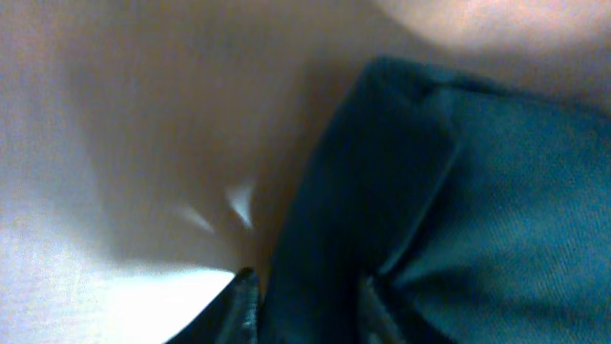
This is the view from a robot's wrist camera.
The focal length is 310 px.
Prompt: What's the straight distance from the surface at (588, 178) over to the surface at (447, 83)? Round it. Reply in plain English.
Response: Estimated: 6 centimetres.

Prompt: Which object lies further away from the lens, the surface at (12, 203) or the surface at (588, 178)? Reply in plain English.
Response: My answer is the surface at (588, 178).

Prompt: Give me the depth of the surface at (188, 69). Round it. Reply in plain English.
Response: Close to 8 centimetres.

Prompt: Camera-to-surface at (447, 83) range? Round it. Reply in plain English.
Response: Estimated at 10 centimetres.

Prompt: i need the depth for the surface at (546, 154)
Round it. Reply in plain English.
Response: About 10 centimetres.

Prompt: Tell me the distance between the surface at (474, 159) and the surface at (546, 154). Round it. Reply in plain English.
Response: Just about 3 centimetres.

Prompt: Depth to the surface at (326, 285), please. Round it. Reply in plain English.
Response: Roughly 10 centimetres.

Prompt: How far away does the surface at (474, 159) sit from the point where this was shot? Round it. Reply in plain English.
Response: Roughly 10 centimetres.

